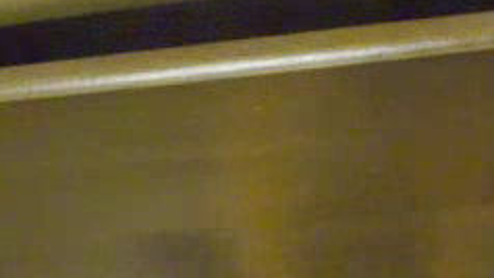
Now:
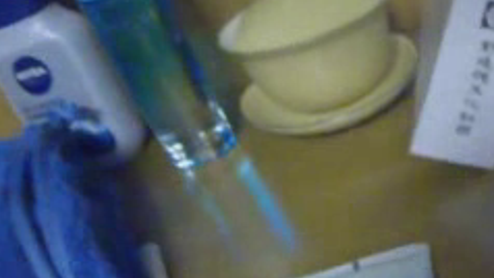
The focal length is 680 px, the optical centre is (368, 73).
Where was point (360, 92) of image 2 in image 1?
out of view
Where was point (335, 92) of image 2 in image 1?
out of view
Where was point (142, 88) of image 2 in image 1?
out of view
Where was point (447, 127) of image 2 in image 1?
out of view
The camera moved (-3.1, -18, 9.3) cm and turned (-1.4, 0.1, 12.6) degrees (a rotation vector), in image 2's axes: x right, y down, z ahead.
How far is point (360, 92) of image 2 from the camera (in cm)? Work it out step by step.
Match in image 1: out of view, so can't triangulate
Depth by eye ~ 29.2 cm
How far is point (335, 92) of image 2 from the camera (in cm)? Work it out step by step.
Match in image 1: out of view, so can't triangulate
Depth by eye ~ 28.6 cm
